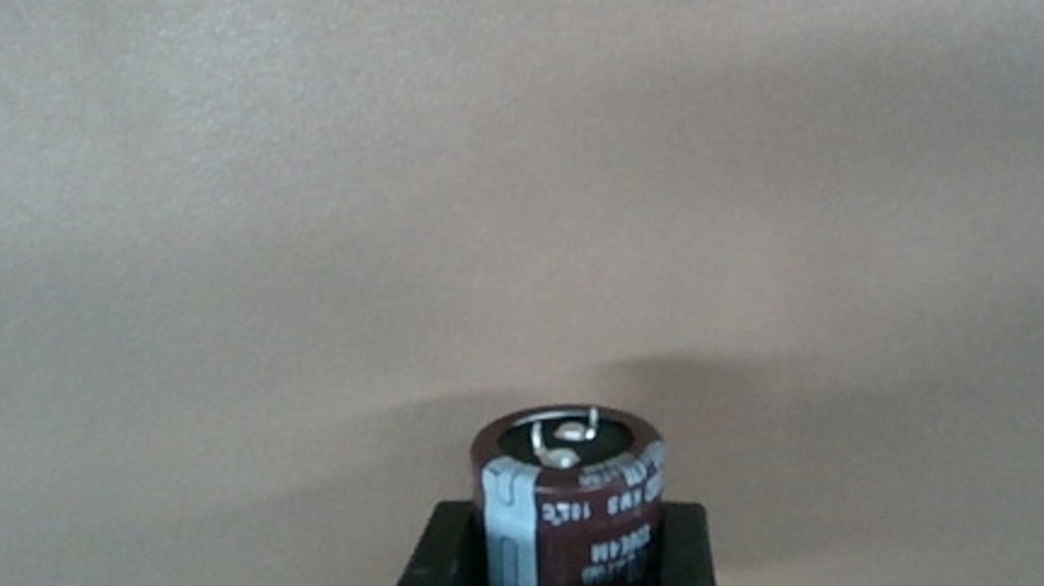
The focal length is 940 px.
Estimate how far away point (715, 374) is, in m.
0.198
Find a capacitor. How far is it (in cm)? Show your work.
Pixel: (565, 478)
Opposite edges: (488, 577), (657, 577)
Span in pixels = 657 - 488 = 169 px
True span ~ 2.6 cm
Distance = focal length * true span / span in pixels = 940 * 2.6 / 169 = 14.5 cm
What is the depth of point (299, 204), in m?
0.191
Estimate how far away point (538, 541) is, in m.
0.135
